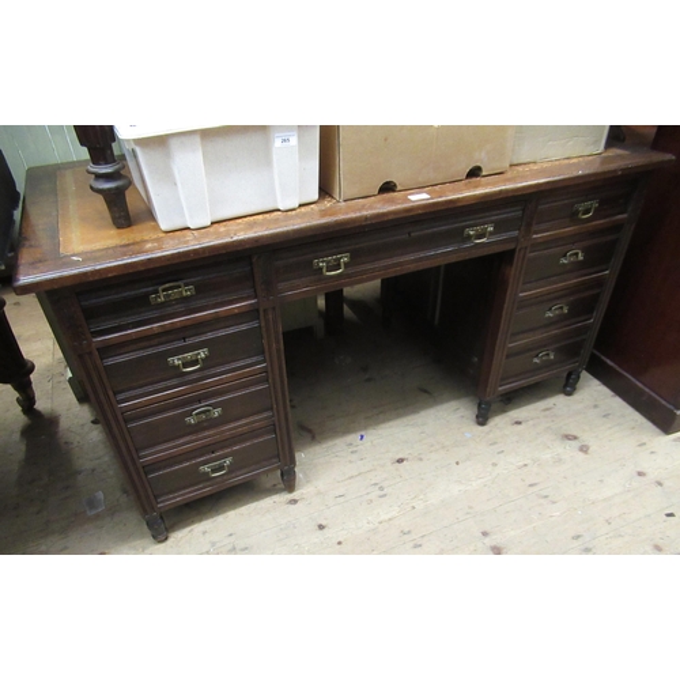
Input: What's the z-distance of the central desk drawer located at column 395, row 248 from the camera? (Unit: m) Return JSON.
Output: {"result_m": 1.70}
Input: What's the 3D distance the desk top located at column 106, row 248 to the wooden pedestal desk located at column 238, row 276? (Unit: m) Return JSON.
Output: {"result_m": 0.28}
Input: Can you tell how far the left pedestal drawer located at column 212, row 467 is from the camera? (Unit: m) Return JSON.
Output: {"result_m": 1.83}
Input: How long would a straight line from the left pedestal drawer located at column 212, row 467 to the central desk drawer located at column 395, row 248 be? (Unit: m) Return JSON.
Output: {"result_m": 0.72}
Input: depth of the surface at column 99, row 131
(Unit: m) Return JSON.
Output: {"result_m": 1.43}
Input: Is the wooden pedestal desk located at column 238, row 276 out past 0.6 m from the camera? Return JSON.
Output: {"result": true}
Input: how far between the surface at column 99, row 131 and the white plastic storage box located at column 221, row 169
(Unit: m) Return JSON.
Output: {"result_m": 0.25}
